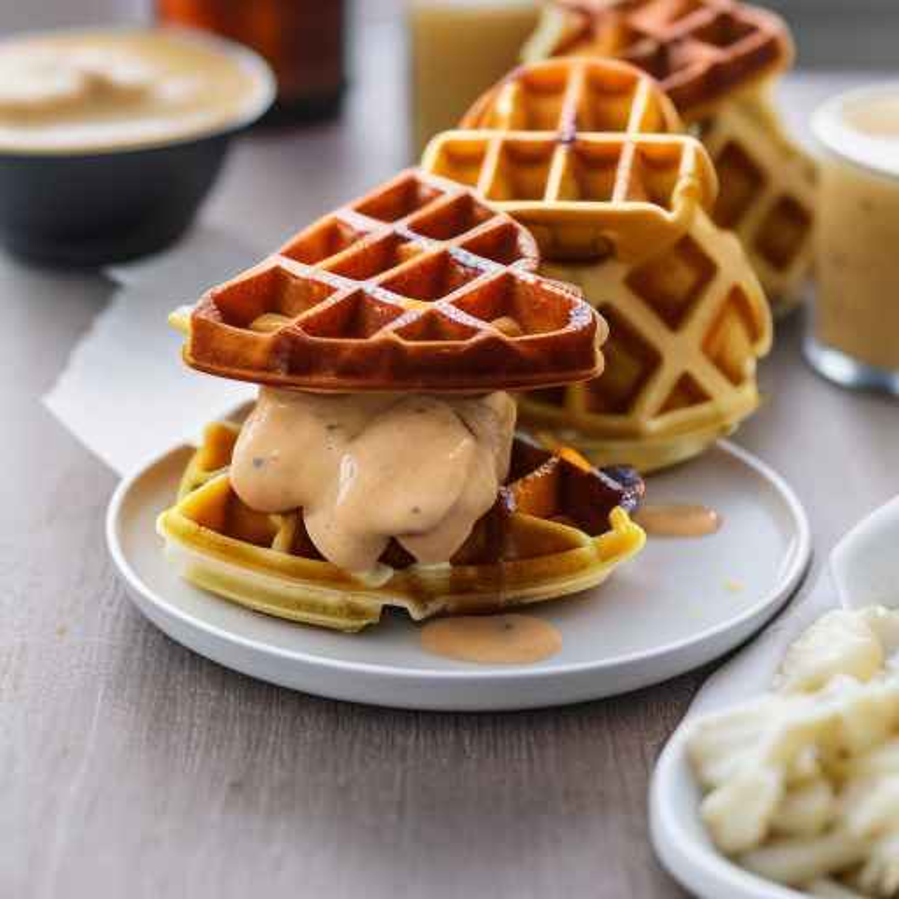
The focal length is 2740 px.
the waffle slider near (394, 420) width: 12.7 centimetres
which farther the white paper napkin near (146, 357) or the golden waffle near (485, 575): The white paper napkin
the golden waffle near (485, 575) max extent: 13.0 centimetres
